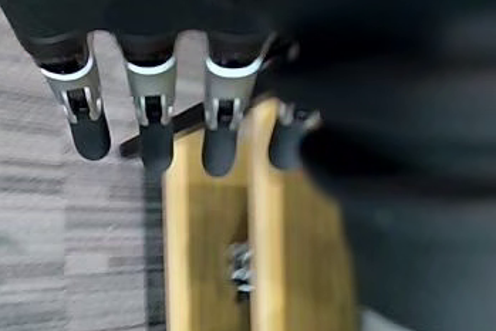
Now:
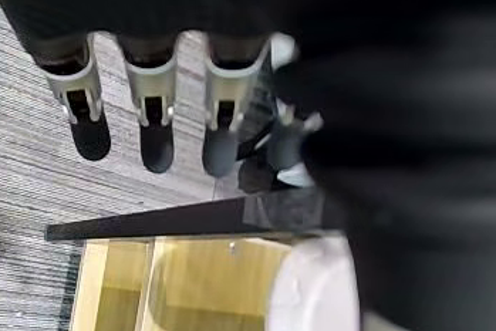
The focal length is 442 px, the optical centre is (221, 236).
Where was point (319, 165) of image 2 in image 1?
on the gripper
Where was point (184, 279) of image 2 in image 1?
hidden
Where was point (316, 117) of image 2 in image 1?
on the gripper
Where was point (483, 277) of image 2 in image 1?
on the gripper
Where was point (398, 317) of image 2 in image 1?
on the gripper
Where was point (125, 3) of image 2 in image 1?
on the gripper
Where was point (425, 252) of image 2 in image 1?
on the gripper
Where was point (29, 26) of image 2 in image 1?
on the gripper
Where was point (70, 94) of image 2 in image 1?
on the gripper
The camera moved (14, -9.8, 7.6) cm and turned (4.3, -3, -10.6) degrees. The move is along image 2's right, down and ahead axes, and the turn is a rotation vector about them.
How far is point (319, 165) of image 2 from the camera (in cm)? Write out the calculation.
Match in image 1: it moves with the camera, so can't triangulate
Estimated depth ≈ 6.7 cm
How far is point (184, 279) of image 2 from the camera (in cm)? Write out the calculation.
Match in image 1: hidden, so can't triangulate
Estimated depth ≈ 39.7 cm
